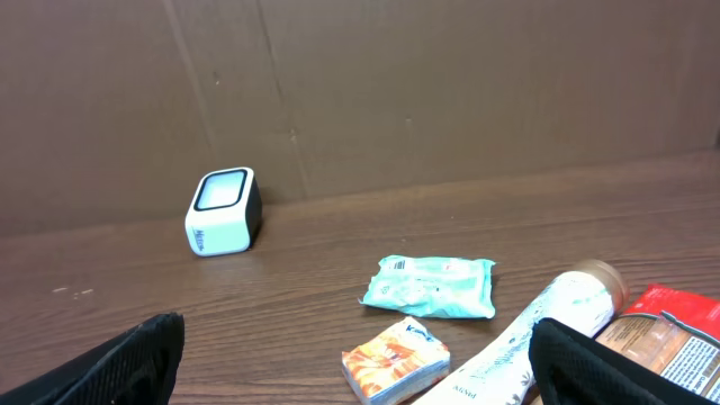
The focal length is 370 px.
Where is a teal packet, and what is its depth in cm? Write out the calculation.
Location: (429, 287)
Endpoints: (370, 284), (490, 289)
Apparent span = sqrt((490 - 370)**2 + (289 - 284)**2) = 120 px
Physical span ~ 11.7 cm
Distance = focal length * physical span / apparent span = 370 * 11.7 / 120 = 36.1 cm
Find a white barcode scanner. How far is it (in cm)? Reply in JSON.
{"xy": [223, 217], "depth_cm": 51.5}
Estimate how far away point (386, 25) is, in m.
0.546
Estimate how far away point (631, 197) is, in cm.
48.0
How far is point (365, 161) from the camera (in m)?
0.639
